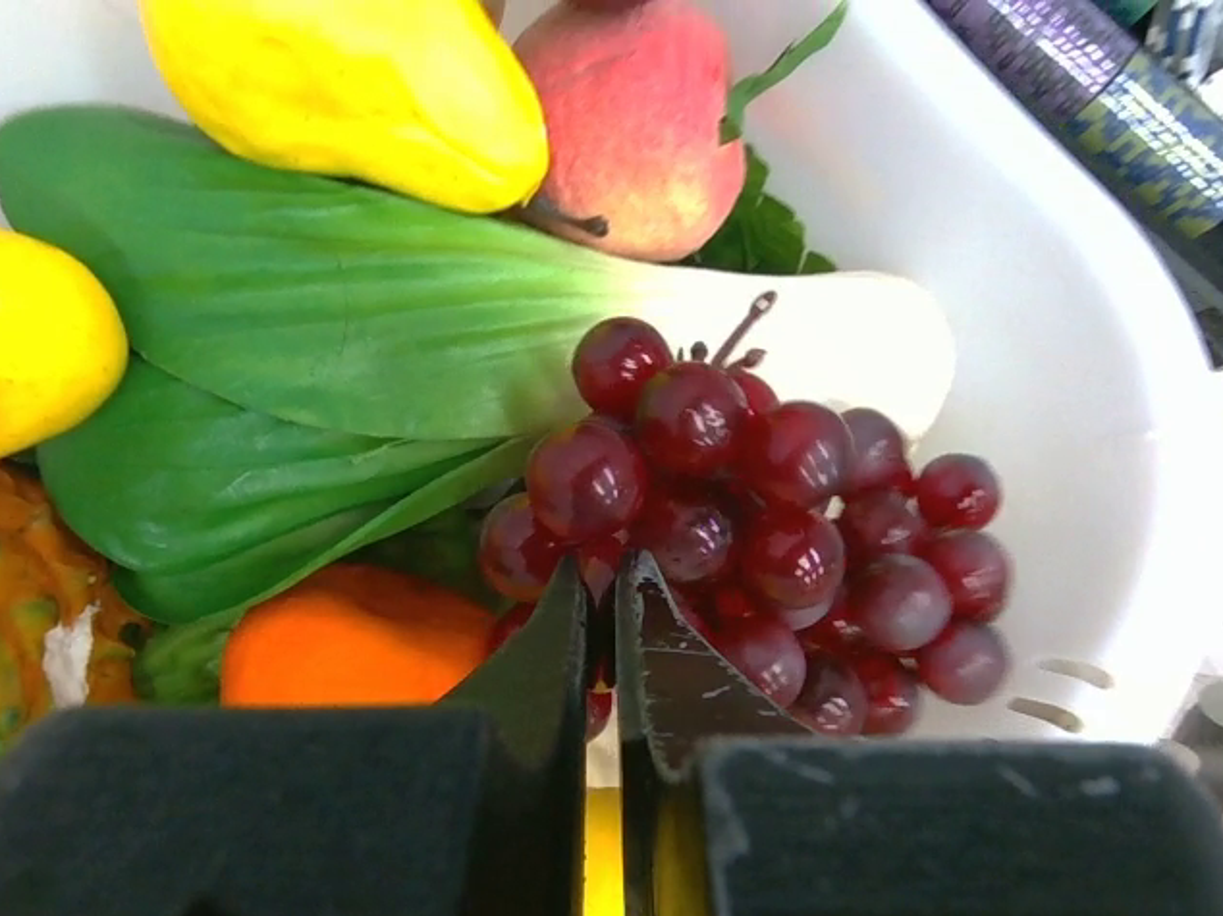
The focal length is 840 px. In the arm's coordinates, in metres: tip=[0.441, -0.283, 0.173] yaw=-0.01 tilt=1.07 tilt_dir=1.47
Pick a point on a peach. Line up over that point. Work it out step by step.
Peach: pixel (627, 68)
Where the gripper would land: (588, 579)
Offset right in the picture ≈ 0.007 m
Offset up in the picture ≈ 0.118 m
Picture right, in the arm's axes = (cos(yaw), sin(yaw)) = (cos(-0.01), sin(-0.01)) = (1.000, -0.010)
Picture up, in the arm's axes = (-sin(yaw), cos(yaw)) = (0.010, 1.000)
Move = offset right × picture right + offset up × picture up = 0.007 × (1.000, -0.010) + 0.118 × (0.010, 1.000) = (0.008, 0.118) m
New position = tip + move = (0.441, -0.283) + (0.008, 0.118) = (0.449, -0.165) m
Distance to move = √(0.008² + 0.118²) = 0.118 m
Lined up before moving (within 0.02 m)? 0.118 ≥ 0.02, so no
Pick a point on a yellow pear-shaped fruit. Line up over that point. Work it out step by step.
Yellow pear-shaped fruit: pixel (371, 91)
Where the gripper would land: (588, 579)
Offset right in the picture ≈ -0.049 m
Offset up in the picture ≈ 0.098 m
Picture right, in the arm's axes = (cos(yaw), sin(yaw)) = (cos(-0.01), sin(-0.01)) = (1.000, -0.010)
Picture up, in the arm's axes = (-sin(yaw), cos(yaw)) = (0.010, 1.000)
Move = offset right × picture right + offset up × picture up = -0.049 × (1.000, -0.010) + 0.098 × (0.010, 1.000) = (-0.048, 0.098) m
New position = tip + move = (0.441, -0.283) + (-0.048, 0.098) = (0.393, -0.185) m
Distance to move = √((-0.048)² + 0.098²) = 0.109 m
Lined up before moving (within 0.02 m)? 0.109 ≥ 0.02, so no
